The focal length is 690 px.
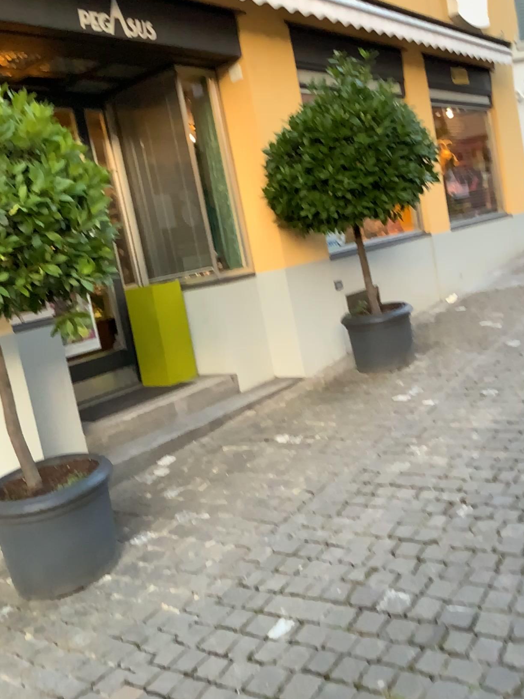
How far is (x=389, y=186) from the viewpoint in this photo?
15.4 feet

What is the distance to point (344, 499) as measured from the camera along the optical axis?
3.23 meters

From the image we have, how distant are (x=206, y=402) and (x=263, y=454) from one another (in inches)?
41.0

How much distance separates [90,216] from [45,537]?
51.5 inches

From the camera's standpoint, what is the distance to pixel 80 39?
4.14 metres

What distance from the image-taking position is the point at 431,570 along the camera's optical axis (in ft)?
8.16

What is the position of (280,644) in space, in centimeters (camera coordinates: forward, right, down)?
(227, 6, 95)

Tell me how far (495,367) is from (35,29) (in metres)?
3.60

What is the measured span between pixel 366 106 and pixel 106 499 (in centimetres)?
317

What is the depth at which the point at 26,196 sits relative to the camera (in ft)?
7.83

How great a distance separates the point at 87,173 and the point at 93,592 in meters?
1.70

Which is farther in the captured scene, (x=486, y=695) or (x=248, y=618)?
(x=248, y=618)

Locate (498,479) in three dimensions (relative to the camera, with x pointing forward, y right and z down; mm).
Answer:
(3076, 1054, 579)

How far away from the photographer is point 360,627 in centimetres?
226

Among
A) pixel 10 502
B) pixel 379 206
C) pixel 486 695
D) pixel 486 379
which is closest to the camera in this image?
pixel 486 695

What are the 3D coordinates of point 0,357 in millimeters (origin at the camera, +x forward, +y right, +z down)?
(3273, -1241, 38)

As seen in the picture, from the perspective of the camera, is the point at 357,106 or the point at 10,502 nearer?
the point at 10,502

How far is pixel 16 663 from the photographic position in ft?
8.15

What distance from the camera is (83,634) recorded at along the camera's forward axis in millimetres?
2588

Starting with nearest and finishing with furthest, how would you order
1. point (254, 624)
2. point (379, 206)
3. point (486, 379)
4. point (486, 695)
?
point (486, 695), point (254, 624), point (486, 379), point (379, 206)

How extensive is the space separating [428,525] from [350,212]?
2.61 m

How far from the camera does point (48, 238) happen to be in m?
2.44

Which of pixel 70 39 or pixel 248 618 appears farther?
pixel 70 39
